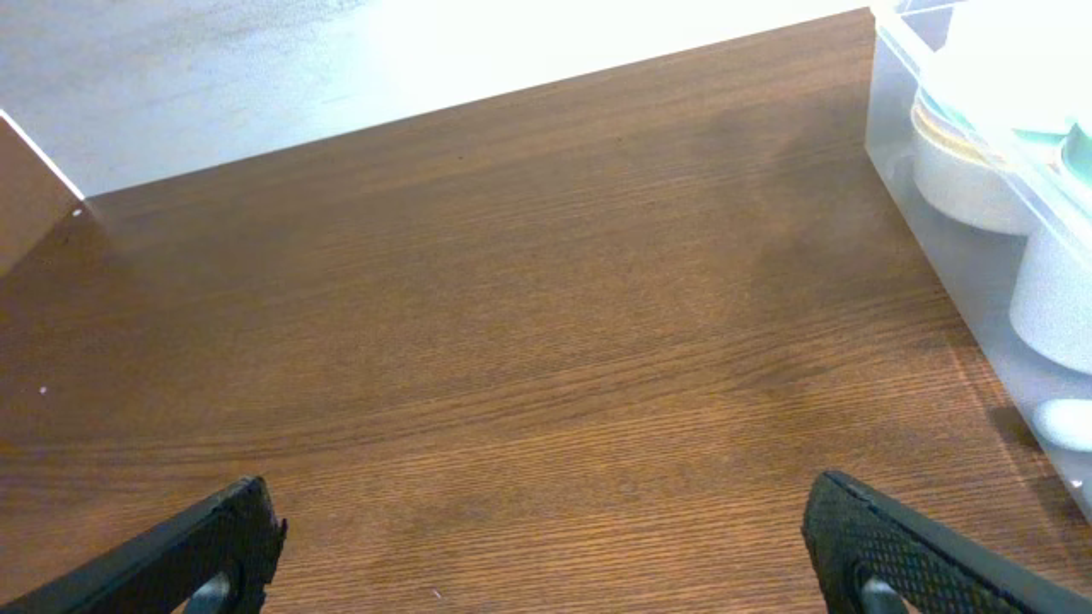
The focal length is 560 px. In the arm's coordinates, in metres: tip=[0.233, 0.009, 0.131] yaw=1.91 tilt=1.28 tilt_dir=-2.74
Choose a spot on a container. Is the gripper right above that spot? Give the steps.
Container: at (980, 139)
Spot straight below the gripper: below the picture
Offset right in the picture ≈ 0.167 m
Offset up in the picture ≈ 0.162 m
Picture right, in the arm's axes = (cos(yaw), sin(yaw)) = (cos(1.91), sin(1.91)) = (-0.333, 0.943)
Picture up, in the arm's axes = (-sin(yaw), cos(yaw)) = (-0.943, -0.333)
Move = offset right × picture right + offset up × picture up = 0.167 × (-0.333, 0.943) + 0.162 × (-0.943, -0.333) = (-0.208, 0.104) m
New position = tip + move = (0.233, 0.009) + (-0.208, 0.104) = (0.025, 0.113) m
Length of the move = √((-0.208)² + 0.104²) = 0.233 m
Lined up (within 0.02 m)? 0.233 ≥ 0.02, so no
